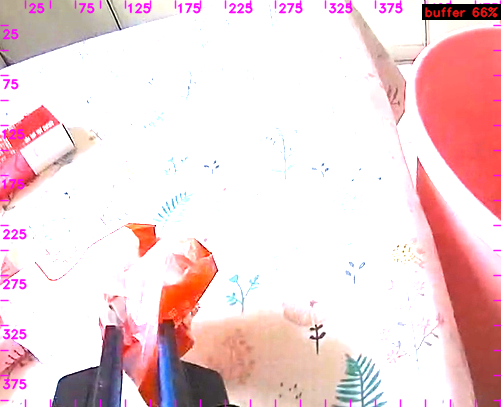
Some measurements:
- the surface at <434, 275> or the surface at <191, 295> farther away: The surface at <434, 275>.
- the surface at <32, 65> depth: 0.38 m.
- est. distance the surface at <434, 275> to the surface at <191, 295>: 0.10 m.
